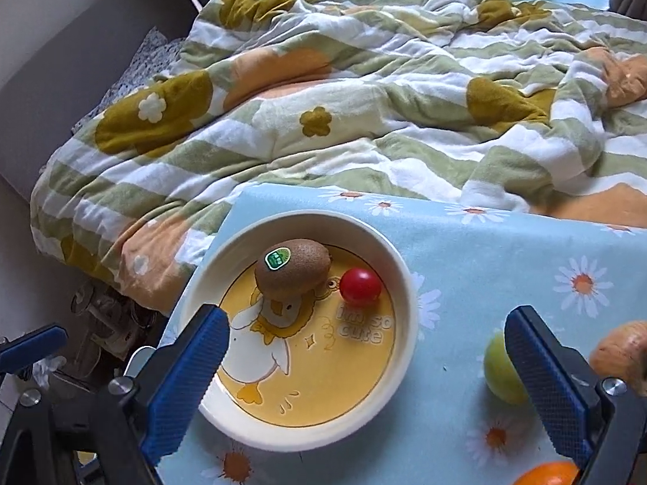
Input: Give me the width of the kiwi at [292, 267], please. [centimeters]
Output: 4.5 centimeters.
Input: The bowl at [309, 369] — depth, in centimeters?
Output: 26.1 centimeters.
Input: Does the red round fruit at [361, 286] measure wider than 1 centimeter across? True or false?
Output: True.
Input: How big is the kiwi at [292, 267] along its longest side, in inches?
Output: 2.5 inches.
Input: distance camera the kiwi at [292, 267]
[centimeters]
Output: 27.9 centimeters.
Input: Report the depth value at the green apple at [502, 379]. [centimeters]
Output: 19.8 centimeters.
